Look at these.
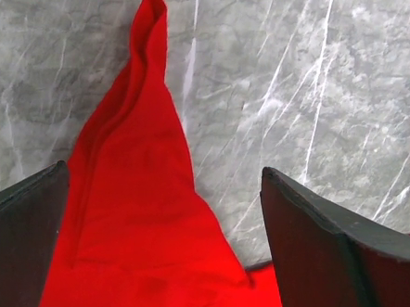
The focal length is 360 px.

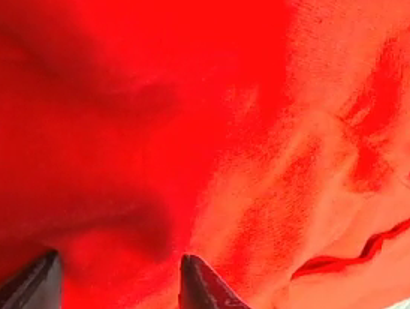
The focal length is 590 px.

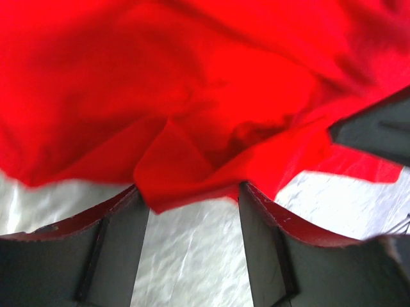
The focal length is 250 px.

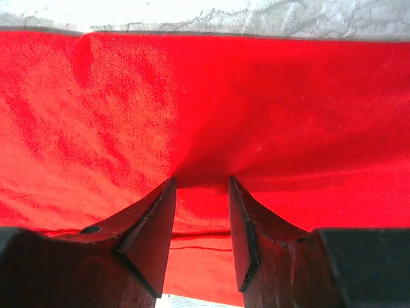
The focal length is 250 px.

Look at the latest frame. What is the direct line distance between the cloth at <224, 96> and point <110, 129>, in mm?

63

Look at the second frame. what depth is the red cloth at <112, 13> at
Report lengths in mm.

108

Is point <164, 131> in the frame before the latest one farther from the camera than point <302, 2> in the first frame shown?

No.

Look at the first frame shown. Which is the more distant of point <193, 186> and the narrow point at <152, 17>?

point <193, 186>

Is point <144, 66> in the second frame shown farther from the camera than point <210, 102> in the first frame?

No.

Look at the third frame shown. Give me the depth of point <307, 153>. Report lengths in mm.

251

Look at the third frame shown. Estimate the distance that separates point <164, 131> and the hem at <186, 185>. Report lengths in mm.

35

